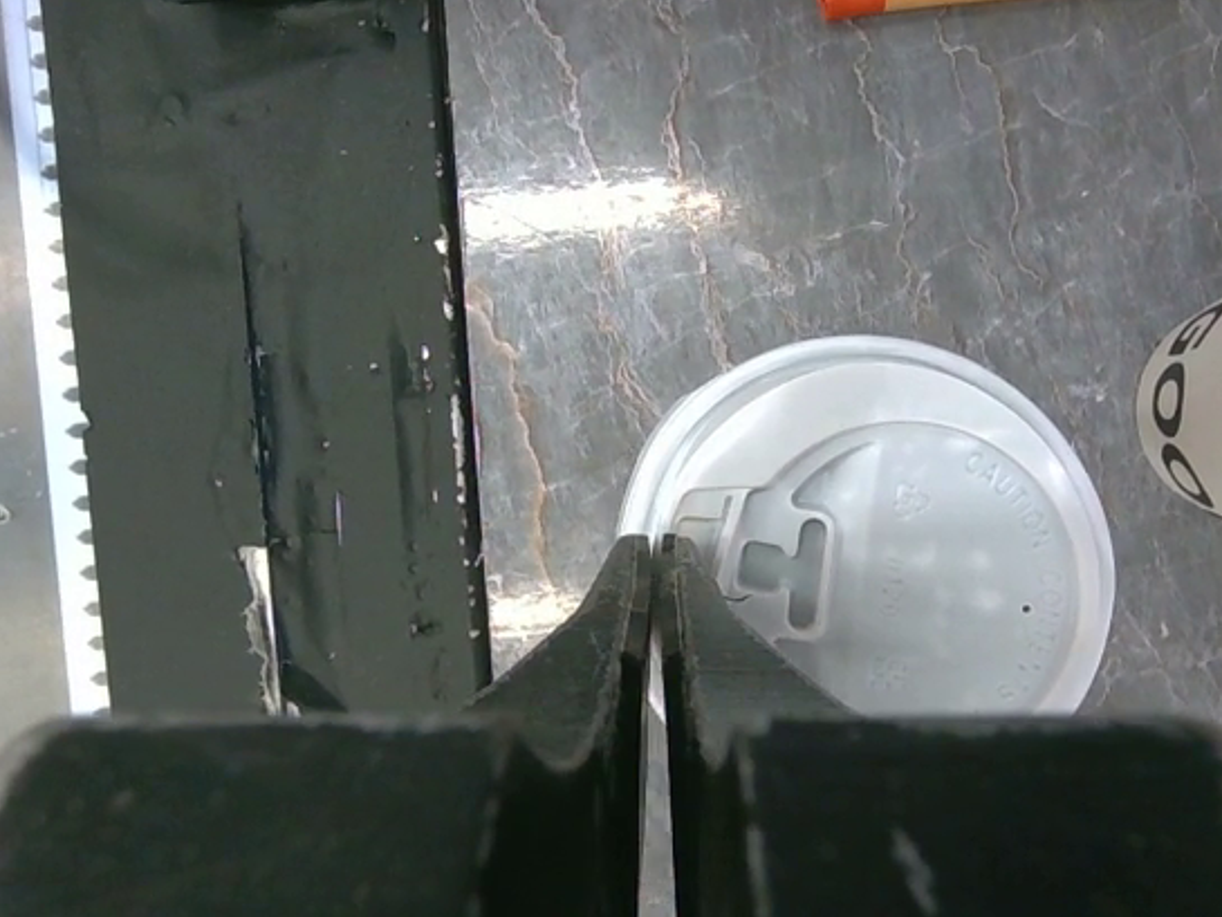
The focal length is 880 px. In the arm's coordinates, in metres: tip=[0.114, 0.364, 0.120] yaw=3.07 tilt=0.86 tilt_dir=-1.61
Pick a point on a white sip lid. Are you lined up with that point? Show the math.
White sip lid: at (880, 503)
Going straight down, the gripper lands at: (674, 507)
Offset right in the picture ≈ 0.036 m
Offset up in the picture ≈ 0.010 m
Picture right, in the arm's axes = (cos(yaw), sin(yaw)) = (cos(3.07), sin(3.07)) = (-0.997, 0.072)
Picture up, in the arm's axes = (-sin(yaw), cos(yaw)) = (-0.072, -0.997)
Move = offset right × picture right + offset up × picture up = 0.036 × (-0.997, 0.072) + 0.010 × (-0.072, -0.997) = (-0.037, -0.007) m
Goal = tip + move = (0.114, 0.364) + (-0.037, -0.007) = (0.077, 0.357) m
Length of the move = √((-0.037)² + (-0.007)²) = 0.038 m
Lined up (within 0.02 m)? 0.038 ≥ 0.02, so no
